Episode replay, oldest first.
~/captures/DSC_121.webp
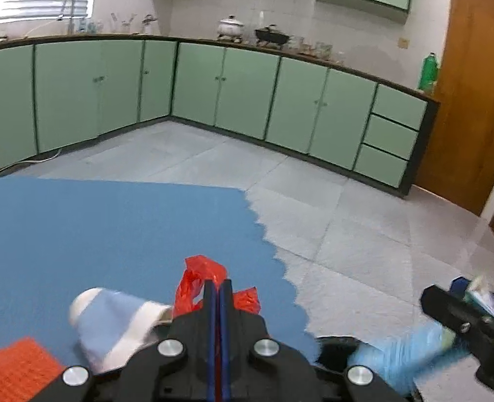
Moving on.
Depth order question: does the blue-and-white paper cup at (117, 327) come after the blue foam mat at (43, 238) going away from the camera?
no
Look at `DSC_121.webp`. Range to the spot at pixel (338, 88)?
198 centimetres
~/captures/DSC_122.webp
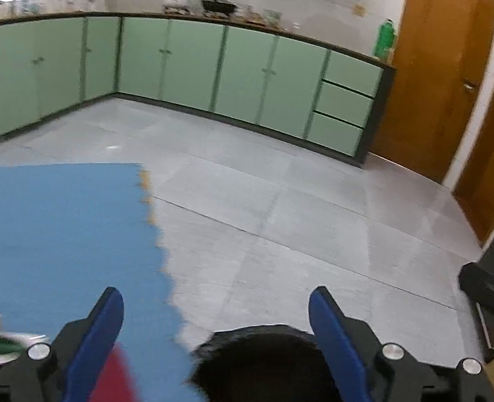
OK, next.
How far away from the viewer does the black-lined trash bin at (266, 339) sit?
47 centimetres
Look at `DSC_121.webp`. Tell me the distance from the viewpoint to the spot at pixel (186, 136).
232 centimetres
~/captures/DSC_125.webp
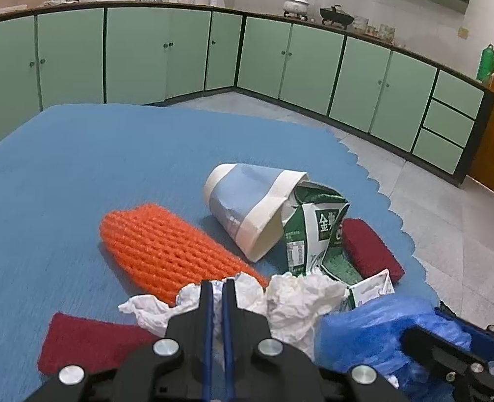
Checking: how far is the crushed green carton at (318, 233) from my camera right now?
24 centimetres
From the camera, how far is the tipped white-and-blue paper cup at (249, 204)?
24 centimetres
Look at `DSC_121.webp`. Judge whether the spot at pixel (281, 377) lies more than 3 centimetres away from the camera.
yes
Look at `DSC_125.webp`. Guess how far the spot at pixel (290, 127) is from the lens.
51 centimetres
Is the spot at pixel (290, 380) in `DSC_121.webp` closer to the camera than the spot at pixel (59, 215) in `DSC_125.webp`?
yes
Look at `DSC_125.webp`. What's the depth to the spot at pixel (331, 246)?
24 centimetres
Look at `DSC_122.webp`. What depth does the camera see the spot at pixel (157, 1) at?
238 centimetres
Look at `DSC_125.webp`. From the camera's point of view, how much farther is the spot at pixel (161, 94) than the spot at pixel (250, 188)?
176 centimetres
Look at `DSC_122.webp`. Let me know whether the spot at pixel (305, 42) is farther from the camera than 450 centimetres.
no
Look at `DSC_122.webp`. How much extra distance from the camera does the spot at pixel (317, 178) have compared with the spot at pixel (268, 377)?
126 centimetres
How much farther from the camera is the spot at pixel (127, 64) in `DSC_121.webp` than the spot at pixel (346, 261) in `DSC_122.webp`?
73 centimetres
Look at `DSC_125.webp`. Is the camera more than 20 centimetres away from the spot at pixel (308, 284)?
no
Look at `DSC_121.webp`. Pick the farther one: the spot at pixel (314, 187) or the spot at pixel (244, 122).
the spot at pixel (244, 122)
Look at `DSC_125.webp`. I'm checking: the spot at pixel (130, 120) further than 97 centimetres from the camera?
no
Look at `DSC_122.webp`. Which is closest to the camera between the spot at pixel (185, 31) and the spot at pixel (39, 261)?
the spot at pixel (39, 261)
